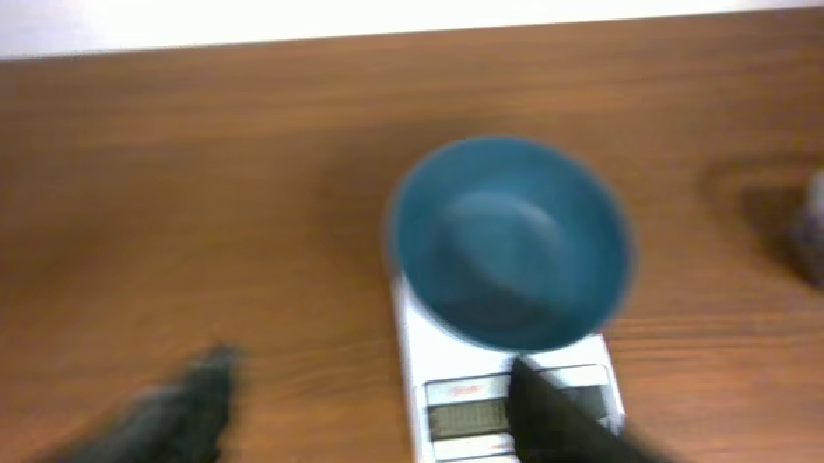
The scale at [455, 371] lies roughly 27.6 cm from the fingertips.
